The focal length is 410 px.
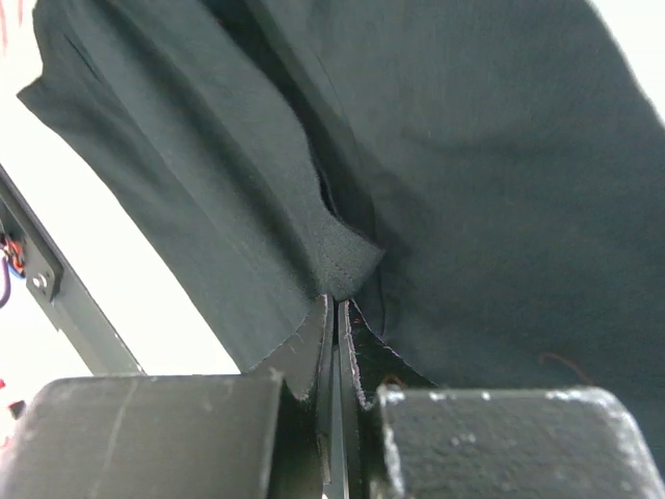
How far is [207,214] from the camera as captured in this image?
0.212 metres

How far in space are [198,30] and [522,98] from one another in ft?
0.465

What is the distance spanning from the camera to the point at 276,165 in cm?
17.8

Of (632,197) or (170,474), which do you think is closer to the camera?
(170,474)

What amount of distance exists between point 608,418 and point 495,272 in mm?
116

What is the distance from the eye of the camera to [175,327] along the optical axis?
302mm

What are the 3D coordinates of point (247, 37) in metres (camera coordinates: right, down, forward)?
(-0.039, -0.092, 0.171)

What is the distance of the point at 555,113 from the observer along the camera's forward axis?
116 mm

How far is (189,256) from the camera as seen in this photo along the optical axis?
25.2cm

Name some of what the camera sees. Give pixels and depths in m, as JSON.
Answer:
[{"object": "black t-shirt", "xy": [488, 187], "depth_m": 0.134}]

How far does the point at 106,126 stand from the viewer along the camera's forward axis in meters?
0.265

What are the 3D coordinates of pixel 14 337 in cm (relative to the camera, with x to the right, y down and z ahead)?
(-47.8, 11.9, 59.0)

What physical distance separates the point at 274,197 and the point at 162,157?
74 mm

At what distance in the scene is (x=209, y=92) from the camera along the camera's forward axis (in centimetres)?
18.7

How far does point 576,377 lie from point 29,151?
422 millimetres

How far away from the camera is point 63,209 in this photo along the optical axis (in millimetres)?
343

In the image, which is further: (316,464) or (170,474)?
(316,464)

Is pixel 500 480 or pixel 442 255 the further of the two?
pixel 442 255
